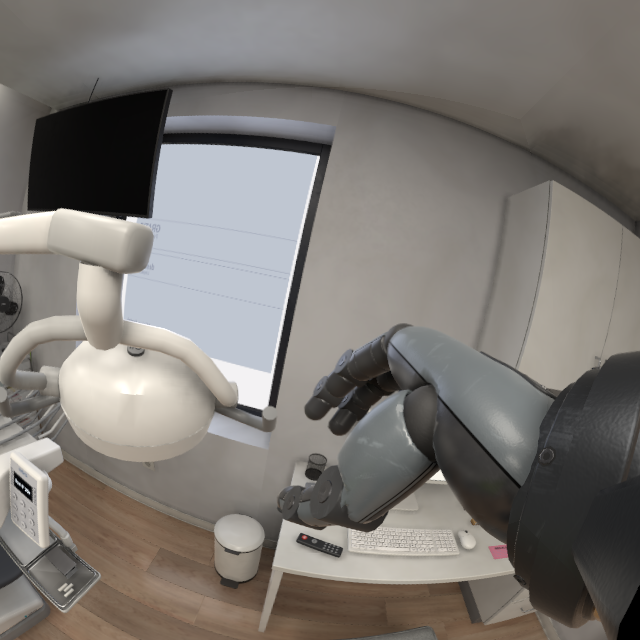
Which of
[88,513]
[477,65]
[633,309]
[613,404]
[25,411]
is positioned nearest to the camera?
[613,404]

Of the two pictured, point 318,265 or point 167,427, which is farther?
point 318,265

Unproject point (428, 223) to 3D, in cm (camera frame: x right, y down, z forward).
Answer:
(44.0, -39.2, 110.6)

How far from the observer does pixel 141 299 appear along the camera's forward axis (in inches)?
58.08

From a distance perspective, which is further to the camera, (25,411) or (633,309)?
(633,309)

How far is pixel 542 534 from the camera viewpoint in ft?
0.099

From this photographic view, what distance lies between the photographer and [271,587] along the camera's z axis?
0.737m

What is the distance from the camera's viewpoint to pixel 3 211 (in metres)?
1.036

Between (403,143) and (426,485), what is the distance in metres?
1.573

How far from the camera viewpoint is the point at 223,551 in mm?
1052

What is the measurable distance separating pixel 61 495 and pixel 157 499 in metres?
0.703

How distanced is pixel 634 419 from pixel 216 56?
1452mm

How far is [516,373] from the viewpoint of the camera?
7.3 centimetres

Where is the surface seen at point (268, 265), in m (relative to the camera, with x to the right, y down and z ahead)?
(-0.250, -0.265, 1.409)

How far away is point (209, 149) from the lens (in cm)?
133.0

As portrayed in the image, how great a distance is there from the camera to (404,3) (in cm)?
46.1

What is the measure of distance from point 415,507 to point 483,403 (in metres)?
1.319

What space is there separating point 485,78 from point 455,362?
1175 mm

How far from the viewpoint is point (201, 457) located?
1.334 m

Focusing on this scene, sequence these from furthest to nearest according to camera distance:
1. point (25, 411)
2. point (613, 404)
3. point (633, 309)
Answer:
point (633, 309) > point (25, 411) > point (613, 404)

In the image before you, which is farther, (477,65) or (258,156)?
(258,156)

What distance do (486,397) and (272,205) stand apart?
1.449 metres

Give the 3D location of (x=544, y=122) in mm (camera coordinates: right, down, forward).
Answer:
(896, -788, 753)
